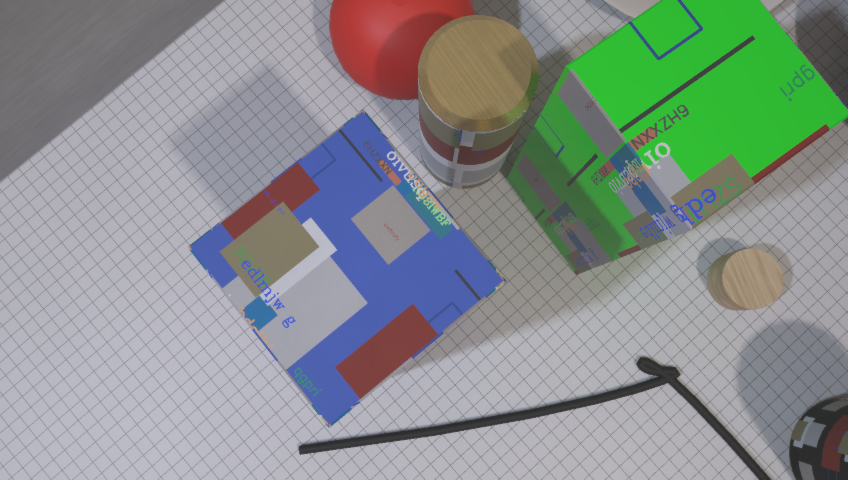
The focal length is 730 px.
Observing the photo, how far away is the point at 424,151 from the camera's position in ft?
1.342

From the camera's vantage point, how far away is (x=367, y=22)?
383 millimetres

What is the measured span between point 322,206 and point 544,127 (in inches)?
4.99

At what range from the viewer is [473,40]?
317 mm

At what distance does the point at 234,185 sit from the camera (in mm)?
446

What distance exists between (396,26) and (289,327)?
207mm

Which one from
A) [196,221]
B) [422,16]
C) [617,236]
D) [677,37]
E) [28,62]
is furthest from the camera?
[28,62]

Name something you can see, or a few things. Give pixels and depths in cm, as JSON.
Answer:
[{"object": "cylinder", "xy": [745, 280], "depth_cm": 41.5}, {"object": "can", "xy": [473, 98], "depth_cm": 31.4}]

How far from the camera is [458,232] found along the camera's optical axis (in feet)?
0.763

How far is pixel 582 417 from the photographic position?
16.84 inches

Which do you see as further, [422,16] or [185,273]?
[185,273]

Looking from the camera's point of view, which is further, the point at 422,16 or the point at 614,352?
the point at 614,352

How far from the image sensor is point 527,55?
1.038 feet

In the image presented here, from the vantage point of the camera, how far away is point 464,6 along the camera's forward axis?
395 millimetres

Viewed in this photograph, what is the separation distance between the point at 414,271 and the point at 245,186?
0.797 ft

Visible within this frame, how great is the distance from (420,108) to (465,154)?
32 millimetres

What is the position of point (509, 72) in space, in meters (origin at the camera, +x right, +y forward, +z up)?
(0.037, 0.315, 0.072)

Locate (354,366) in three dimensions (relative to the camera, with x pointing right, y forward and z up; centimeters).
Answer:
(-2.2, 22.7, -3.9)
